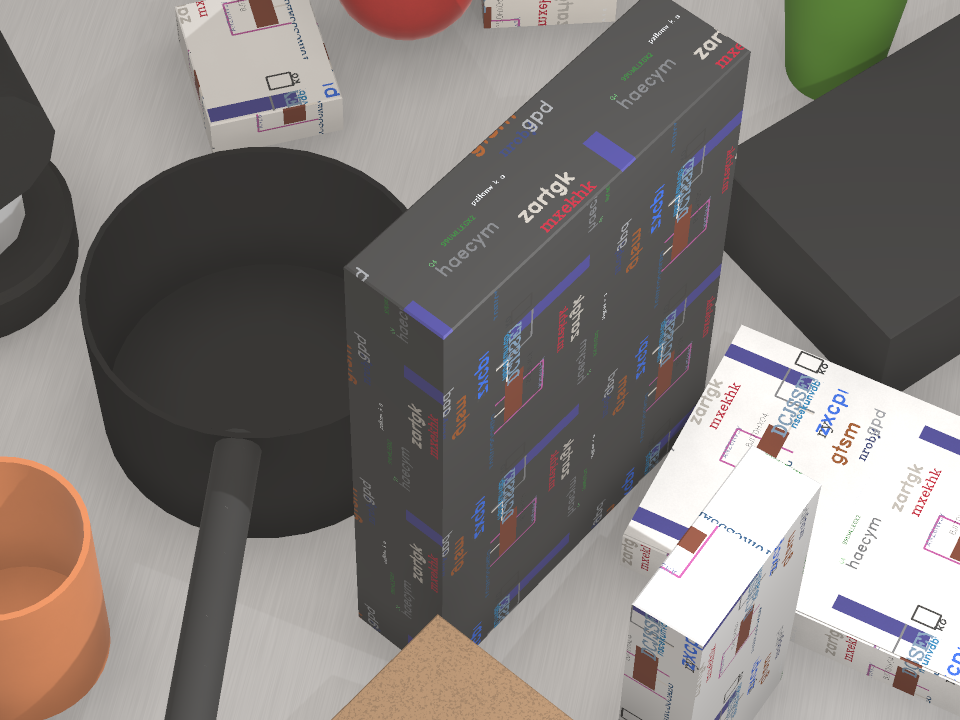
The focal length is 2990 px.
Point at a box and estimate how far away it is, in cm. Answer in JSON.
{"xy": [540, 324], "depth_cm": 124.7}
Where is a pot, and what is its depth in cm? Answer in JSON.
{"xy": [227, 350], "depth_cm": 151.2}
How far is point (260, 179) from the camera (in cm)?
148.5
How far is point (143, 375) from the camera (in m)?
1.502
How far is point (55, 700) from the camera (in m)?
1.389
